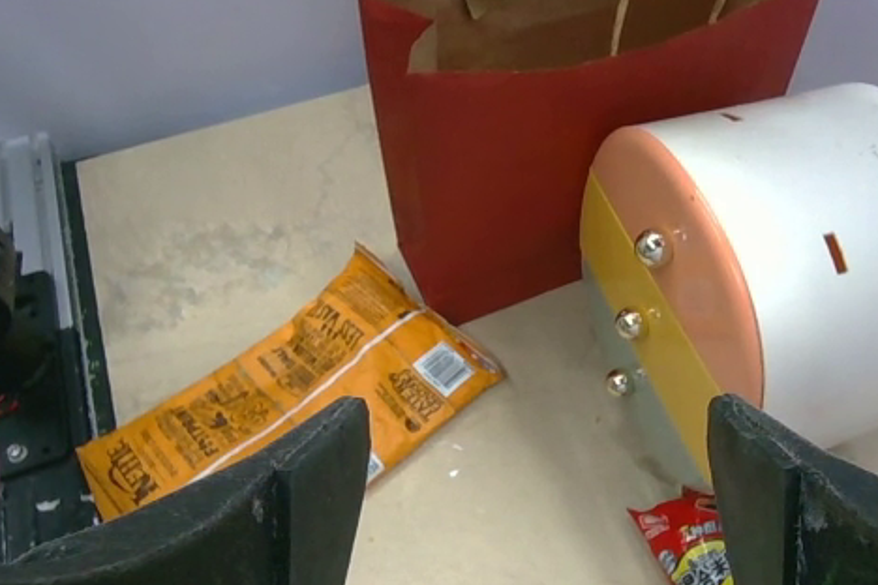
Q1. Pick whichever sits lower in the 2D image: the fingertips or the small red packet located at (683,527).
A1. The small red packet located at (683,527)

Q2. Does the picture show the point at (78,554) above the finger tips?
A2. No

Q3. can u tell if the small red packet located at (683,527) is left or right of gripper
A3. Right

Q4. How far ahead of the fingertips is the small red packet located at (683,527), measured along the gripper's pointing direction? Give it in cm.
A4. 12.9 cm

